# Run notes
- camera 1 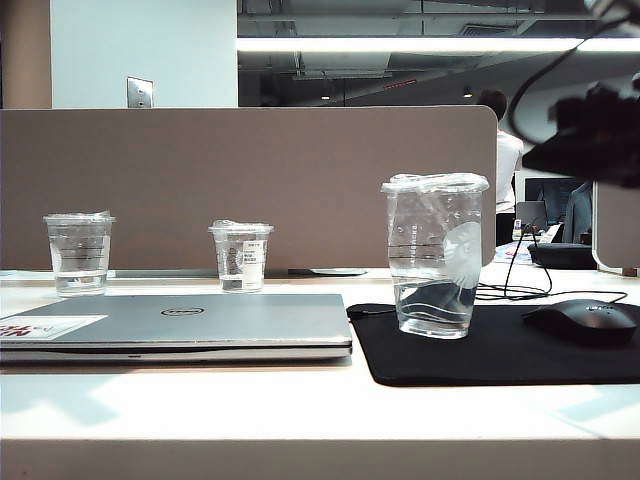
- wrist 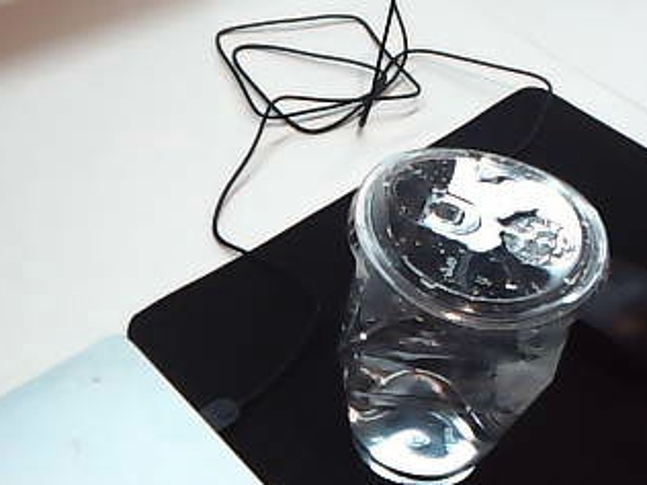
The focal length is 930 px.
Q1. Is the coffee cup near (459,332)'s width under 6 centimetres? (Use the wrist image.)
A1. No

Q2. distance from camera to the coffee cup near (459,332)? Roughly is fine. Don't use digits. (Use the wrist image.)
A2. Thirty-four centimetres

